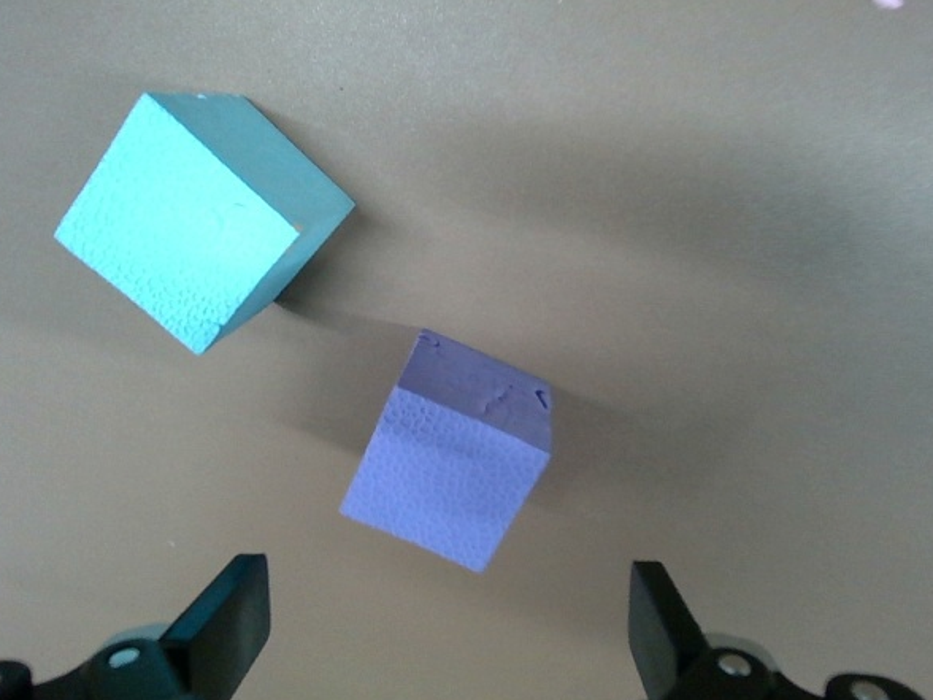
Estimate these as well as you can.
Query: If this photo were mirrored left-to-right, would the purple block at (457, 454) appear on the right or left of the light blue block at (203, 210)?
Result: Left
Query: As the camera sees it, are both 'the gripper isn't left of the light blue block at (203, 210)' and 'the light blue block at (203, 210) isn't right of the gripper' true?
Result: Yes
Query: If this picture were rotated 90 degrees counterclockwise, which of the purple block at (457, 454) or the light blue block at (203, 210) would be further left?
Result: The light blue block
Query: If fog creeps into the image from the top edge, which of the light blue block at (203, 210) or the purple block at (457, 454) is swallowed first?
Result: The light blue block
